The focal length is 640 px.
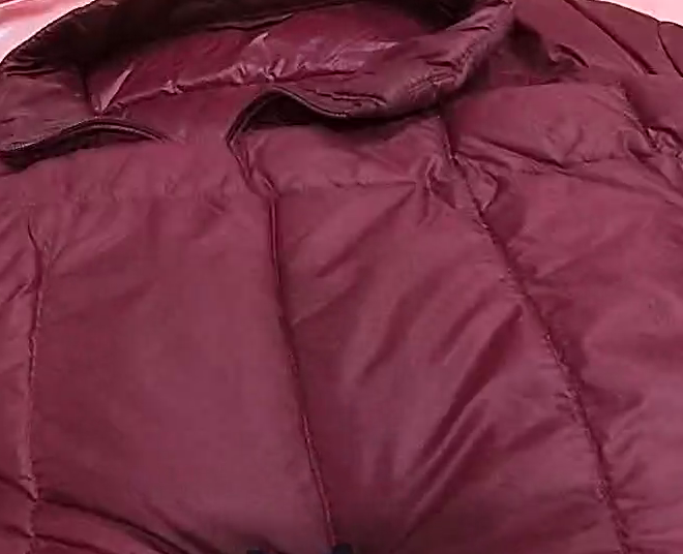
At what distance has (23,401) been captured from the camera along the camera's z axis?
5.10 inches

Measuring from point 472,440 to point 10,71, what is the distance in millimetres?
286

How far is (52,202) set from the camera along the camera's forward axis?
0.184 m

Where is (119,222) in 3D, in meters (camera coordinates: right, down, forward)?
(-0.061, -0.017, 0.171)

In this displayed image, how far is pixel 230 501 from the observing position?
110 millimetres

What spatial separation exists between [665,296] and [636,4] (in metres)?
0.258

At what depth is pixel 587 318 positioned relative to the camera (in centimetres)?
12.6

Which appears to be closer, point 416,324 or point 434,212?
point 416,324

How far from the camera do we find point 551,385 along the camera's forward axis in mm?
117

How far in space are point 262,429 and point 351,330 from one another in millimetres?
28

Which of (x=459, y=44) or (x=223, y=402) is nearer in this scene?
(x=223, y=402)

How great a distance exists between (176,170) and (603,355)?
12.9cm

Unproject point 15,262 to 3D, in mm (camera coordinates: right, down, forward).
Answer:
(-91, -8, 165)

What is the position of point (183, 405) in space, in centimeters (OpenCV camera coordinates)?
(-3.2, 2.5, 12.5)

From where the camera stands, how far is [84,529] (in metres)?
0.109

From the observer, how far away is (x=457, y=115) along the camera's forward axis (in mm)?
189

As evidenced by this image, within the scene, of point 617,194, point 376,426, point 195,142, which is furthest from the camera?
point 195,142

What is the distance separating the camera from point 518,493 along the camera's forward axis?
0.105 meters

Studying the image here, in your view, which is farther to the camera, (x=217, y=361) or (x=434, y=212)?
(x=434, y=212)

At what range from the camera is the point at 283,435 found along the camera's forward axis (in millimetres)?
119

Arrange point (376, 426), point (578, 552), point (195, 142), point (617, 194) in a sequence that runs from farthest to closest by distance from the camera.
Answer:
point (195, 142)
point (617, 194)
point (376, 426)
point (578, 552)

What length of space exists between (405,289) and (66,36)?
9.40 inches
